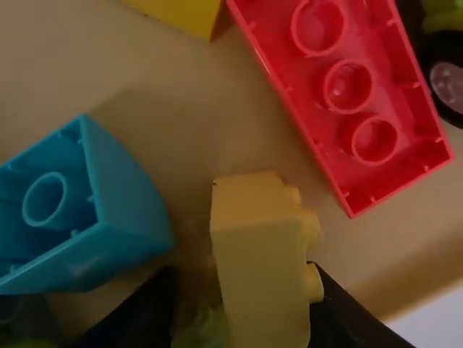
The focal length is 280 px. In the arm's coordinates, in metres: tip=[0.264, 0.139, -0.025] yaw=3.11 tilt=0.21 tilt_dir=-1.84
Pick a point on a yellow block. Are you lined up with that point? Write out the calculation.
Yellow block: at (262, 232)
Where the gripper would land: (239, 279)
Offset right in the picture ≈ 0.003 m
Offset up in the picture ≈ 0.030 m
Picture right, in the arm's axes = (cos(yaw), sin(yaw)) = (cos(3.11), sin(3.11)) = (-1.000, 0.032)
Picture up, in the arm's axes = (-sin(yaw), cos(yaw)) = (-0.032, -1.000)
Move = offset right · picture right + offset up · picture up = 0.003 · (-1.000, 0.032) + 0.030 · (-0.032, -1.000) = (-0.004, -0.030) m
Goal = tip + move = (0.264, 0.139) + (-0.004, -0.030) = (0.260, 0.109) m
Length of the move = √((-0.004)² + (-0.030)²) = 0.030 m
Lined up (within 0.02 m)? 0.030 ≥ 0.02, so no
